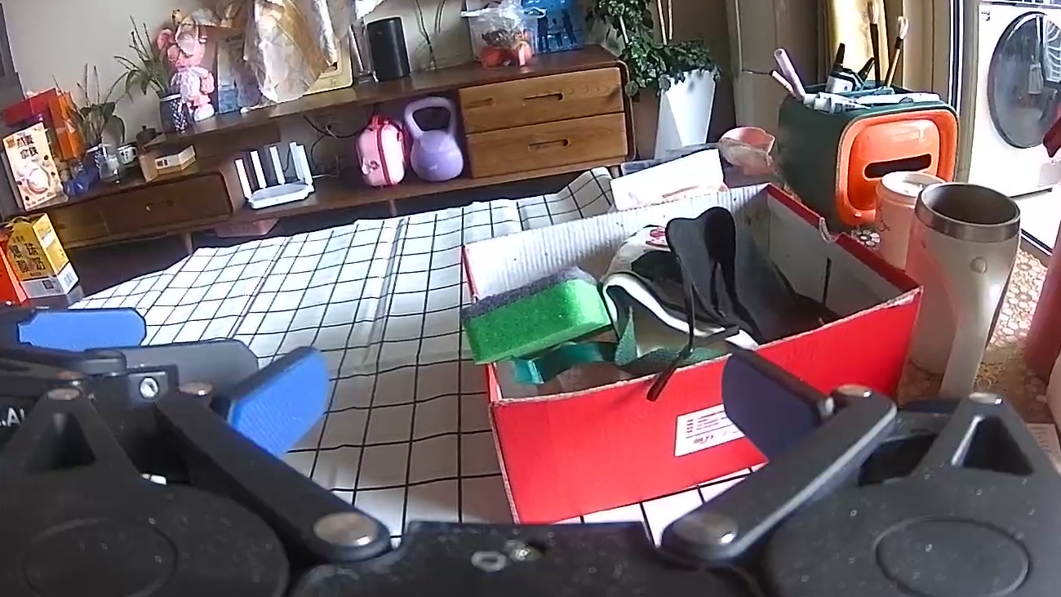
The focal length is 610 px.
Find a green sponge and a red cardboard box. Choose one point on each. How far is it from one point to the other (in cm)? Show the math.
Green sponge: pixel (525, 320), depth ≈ 29.3 cm
Red cardboard box: pixel (597, 449), depth ≈ 30.5 cm
Difference across the image ≈ 8.3 cm
Depth difference = 30.5 - 29.3 = 1.2 cm
Distance = √(difference across the image² + depth difference²) = √(8.3² + 1.2²) = 8.4 cm
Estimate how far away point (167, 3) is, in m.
1.855
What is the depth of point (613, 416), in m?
0.295
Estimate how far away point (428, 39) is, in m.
2.022
